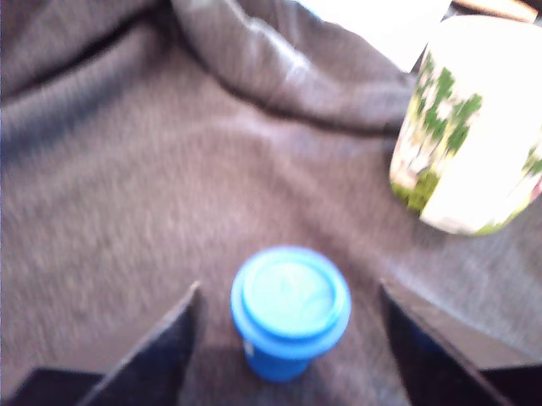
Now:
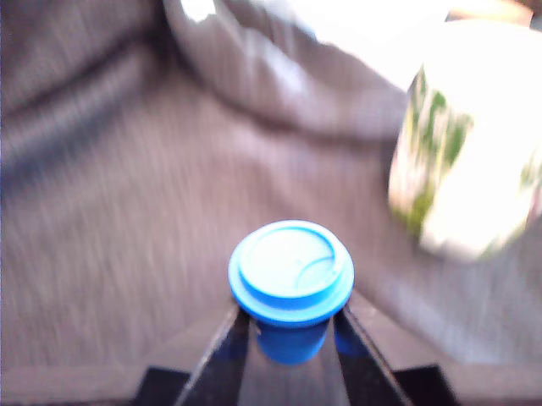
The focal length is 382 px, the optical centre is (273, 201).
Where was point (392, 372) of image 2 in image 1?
on the gripper
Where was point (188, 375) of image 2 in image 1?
on the gripper
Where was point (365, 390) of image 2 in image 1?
on the gripper
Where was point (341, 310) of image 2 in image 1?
on the gripper
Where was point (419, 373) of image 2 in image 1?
on the gripper
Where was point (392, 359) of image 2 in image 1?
on the gripper
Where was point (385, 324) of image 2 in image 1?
on the gripper
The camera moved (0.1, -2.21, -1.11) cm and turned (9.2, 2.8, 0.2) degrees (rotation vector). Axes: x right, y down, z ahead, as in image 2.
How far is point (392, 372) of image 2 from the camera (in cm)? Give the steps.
Same point in image 1: it moves with the camera, so can't triangulate
Depth ~ 7.3 cm
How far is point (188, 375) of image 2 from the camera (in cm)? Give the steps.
Same point in image 1: it moves with the camera, so can't triangulate
Depth ~ 7.2 cm
